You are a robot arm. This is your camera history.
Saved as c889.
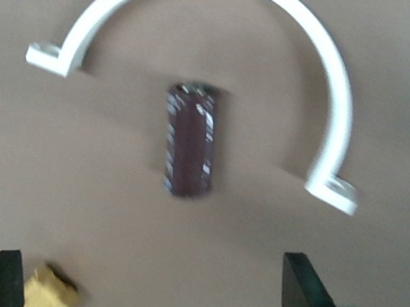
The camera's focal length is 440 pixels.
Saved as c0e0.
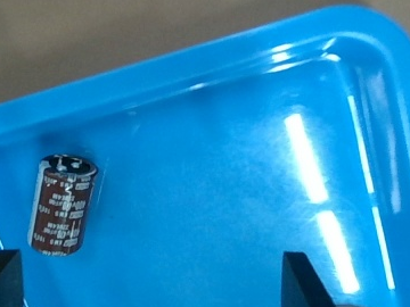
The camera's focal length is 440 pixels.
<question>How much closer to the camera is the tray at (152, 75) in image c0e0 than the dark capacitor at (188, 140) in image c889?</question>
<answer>0.041 m</answer>
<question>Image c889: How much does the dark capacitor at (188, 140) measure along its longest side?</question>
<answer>0.066 m</answer>
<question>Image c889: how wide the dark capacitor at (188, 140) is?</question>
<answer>0.026 m</answer>
